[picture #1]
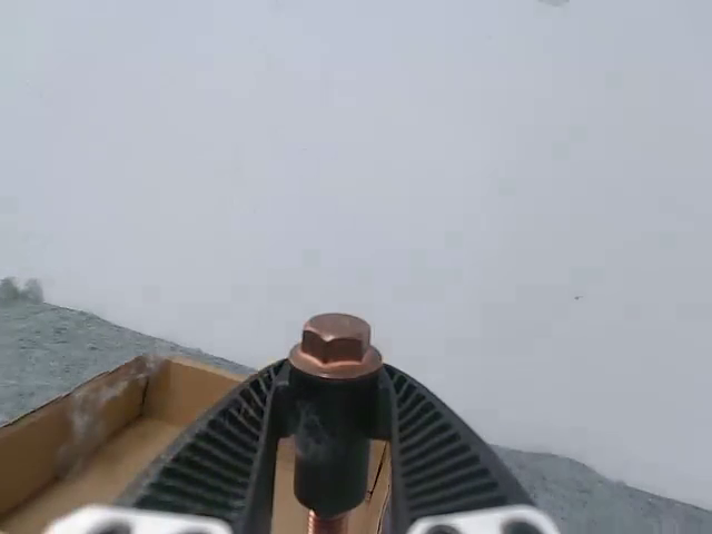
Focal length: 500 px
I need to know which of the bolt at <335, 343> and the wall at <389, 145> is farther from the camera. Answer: The wall.
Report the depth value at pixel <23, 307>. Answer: Around 22.1 inches.
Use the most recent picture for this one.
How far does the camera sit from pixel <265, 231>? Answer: Around 20.3 inches.
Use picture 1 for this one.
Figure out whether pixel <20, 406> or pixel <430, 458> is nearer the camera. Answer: Pixel <430, 458>.
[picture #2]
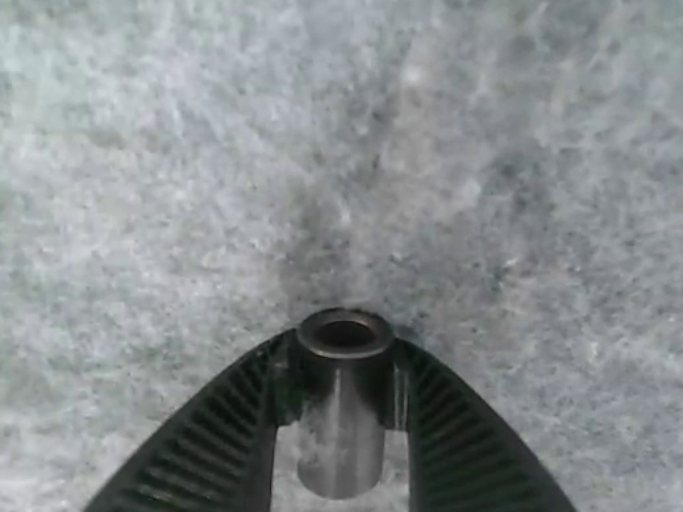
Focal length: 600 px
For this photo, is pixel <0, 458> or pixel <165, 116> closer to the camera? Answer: Pixel <165, 116>.
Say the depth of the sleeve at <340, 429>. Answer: Around 4.4 inches.
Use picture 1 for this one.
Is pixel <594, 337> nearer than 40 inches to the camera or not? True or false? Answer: True.
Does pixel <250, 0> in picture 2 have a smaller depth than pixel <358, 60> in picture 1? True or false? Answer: True.
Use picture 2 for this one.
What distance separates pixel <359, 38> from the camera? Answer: Around 4.0 inches.
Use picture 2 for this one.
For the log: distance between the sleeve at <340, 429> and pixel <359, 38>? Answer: Around 2.8 inches.
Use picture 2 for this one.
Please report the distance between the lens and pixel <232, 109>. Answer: Around 4.3 inches.
